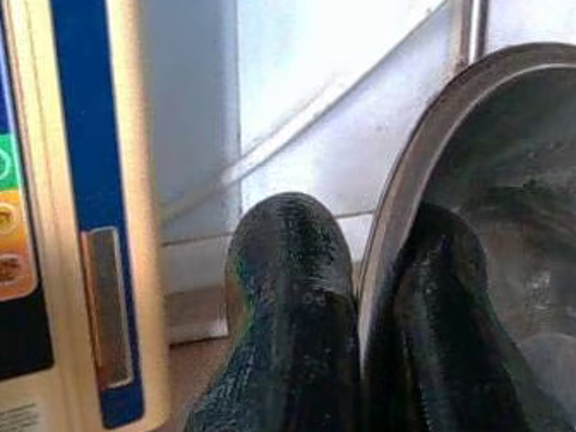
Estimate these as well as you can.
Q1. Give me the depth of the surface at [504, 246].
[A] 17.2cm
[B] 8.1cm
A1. [A] 17.2cm

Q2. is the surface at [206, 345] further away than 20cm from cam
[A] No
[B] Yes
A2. [B] Yes

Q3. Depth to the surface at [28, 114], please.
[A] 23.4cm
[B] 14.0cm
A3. [A] 23.4cm

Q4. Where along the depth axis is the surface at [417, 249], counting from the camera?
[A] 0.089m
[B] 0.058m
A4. [A] 0.089m

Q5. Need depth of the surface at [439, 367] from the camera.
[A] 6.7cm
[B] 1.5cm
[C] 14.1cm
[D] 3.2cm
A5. [A] 6.7cm

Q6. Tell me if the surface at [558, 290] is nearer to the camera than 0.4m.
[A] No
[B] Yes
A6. [B] Yes

